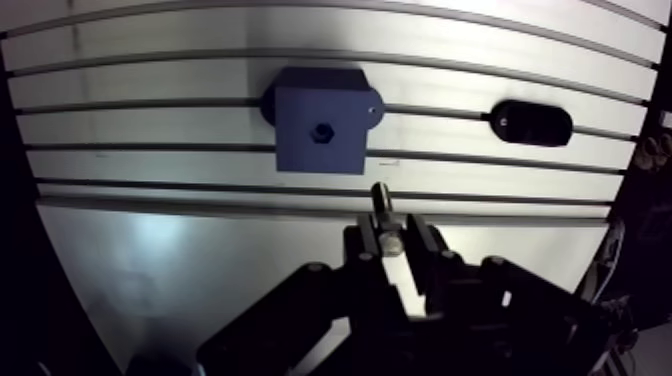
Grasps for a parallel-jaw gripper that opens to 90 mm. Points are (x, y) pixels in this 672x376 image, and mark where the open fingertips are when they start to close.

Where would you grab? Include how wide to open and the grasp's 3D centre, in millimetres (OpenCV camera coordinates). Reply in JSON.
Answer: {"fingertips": [[527, 149], [538, 98]], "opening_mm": 60, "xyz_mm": [225, -72, 359]}

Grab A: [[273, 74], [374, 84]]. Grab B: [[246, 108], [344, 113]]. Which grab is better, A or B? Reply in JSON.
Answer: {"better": "A", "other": "finger_hits_object"}

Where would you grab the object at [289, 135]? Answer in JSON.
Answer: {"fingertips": [[270, 117], [373, 120]]}

